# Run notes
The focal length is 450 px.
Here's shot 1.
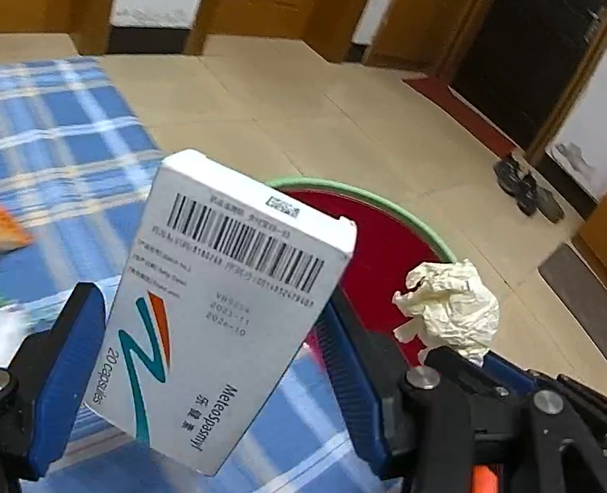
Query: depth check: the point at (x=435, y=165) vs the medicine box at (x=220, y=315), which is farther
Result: the point at (x=435, y=165)
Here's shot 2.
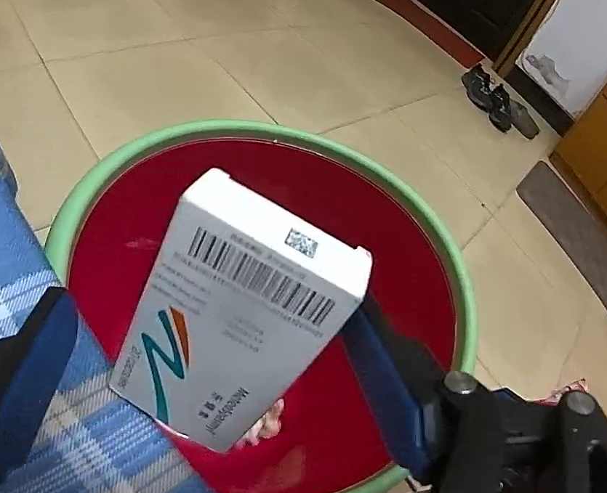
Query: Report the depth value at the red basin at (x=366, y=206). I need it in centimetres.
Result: ~31.7 cm
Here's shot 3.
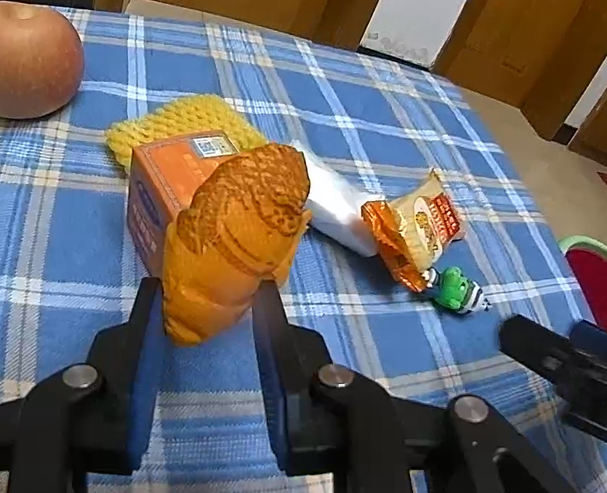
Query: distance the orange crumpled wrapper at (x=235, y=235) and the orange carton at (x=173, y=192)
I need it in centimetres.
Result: ~5.4 cm
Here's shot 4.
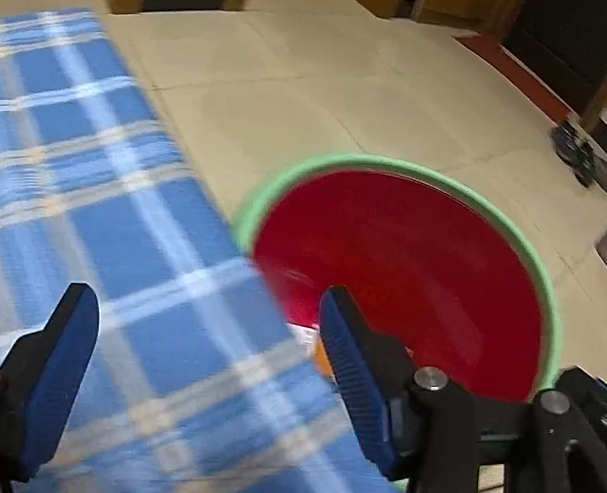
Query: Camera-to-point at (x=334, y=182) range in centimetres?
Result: ~33.5 cm
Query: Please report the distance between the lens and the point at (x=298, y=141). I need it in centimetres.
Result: ~120.0 cm
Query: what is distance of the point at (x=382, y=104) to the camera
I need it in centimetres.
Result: ~148.1 cm
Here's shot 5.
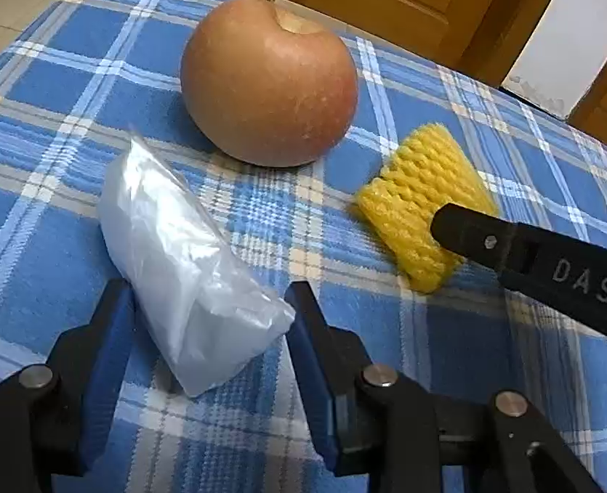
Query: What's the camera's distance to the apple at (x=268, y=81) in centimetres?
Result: ~15.0 cm
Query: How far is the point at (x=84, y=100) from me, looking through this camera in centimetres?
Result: ~17.8 cm
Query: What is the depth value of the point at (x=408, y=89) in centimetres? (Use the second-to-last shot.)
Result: ~161.9 cm
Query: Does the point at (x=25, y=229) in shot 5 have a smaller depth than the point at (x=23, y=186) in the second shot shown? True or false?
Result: true
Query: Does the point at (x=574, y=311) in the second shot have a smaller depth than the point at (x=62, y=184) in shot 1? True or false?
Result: false
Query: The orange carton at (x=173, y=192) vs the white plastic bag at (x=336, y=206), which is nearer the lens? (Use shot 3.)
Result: the orange carton
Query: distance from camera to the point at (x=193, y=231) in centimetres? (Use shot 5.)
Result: ~11.4 cm
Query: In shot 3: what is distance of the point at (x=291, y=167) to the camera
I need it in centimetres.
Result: ~12.5 cm
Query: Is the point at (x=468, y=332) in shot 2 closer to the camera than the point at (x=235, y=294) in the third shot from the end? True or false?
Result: false
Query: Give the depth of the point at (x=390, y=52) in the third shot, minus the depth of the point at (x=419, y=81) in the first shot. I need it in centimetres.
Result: -104.9 cm
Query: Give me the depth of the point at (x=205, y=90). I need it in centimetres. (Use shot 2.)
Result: ~114.3 cm
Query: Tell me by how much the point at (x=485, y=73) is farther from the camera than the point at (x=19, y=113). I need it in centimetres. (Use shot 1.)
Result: ~237.1 cm
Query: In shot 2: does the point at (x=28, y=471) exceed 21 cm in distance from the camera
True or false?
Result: false
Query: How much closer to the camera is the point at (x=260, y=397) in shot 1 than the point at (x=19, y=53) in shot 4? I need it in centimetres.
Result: 13.2 cm
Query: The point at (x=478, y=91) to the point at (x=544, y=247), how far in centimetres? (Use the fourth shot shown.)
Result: ~89.6 cm
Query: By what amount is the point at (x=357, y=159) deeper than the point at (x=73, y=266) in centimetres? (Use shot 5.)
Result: ~8.1 cm
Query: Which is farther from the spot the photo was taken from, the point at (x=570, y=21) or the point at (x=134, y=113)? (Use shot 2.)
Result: the point at (x=570, y=21)
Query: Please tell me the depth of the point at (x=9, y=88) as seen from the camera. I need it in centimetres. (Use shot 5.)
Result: ~16.5 cm
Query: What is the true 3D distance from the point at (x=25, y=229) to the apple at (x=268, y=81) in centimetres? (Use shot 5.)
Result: ~10.2 cm
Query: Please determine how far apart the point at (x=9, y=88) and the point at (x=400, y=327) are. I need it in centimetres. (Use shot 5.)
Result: ~20.2 cm
